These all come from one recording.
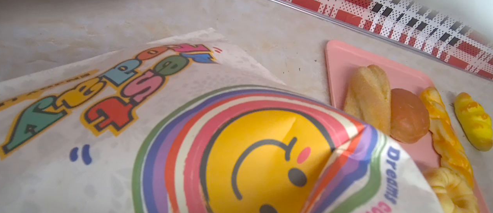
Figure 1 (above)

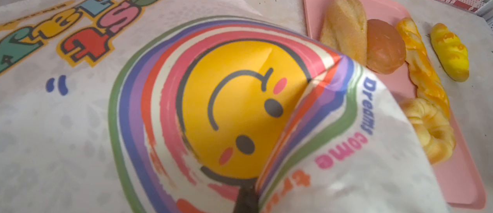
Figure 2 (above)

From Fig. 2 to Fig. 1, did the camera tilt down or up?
Up.

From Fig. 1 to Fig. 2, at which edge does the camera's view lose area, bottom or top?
Top.

